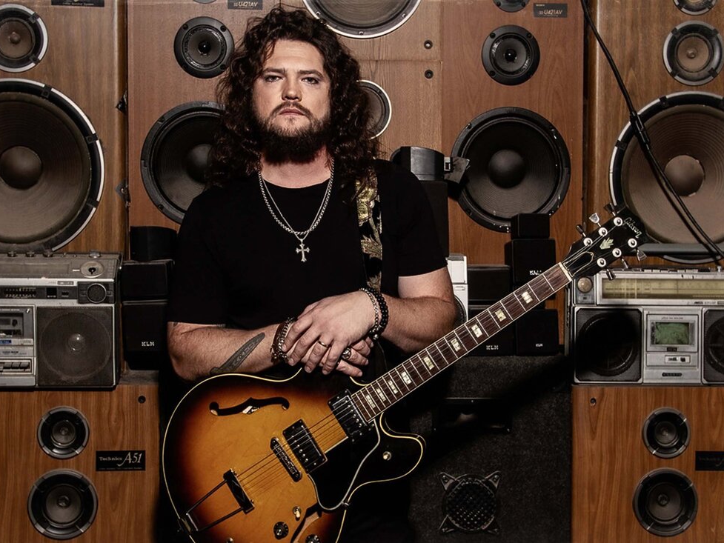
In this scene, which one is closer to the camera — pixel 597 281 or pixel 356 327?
pixel 356 327

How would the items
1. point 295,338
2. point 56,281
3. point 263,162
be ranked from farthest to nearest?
point 56,281 → point 263,162 → point 295,338

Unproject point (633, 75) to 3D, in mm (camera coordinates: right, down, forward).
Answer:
(834, -605, 2331)

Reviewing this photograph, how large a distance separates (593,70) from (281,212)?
1249 millimetres

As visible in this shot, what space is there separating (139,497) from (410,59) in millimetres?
1590

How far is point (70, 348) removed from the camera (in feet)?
6.85

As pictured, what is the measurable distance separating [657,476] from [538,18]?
1490mm

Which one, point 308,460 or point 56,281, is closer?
point 308,460

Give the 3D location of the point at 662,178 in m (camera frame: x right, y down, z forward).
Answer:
(0.93, -0.29, 2.35)

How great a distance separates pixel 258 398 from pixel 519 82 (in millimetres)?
1567

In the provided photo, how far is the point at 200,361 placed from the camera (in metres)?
1.52

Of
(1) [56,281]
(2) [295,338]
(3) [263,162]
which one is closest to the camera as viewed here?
(2) [295,338]

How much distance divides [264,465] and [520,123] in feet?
4.98

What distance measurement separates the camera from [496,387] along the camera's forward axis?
218 centimetres

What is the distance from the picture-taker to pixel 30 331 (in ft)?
6.78

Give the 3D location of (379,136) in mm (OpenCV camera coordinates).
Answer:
(56, -433, 2397)

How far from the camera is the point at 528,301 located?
1.57 m

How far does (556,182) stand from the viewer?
2.45 metres

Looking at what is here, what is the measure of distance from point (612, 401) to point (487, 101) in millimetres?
1040

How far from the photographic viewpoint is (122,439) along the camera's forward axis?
212 centimetres

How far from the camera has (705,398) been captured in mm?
2247

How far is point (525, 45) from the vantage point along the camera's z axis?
8.17 feet

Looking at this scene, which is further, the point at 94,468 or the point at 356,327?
the point at 94,468
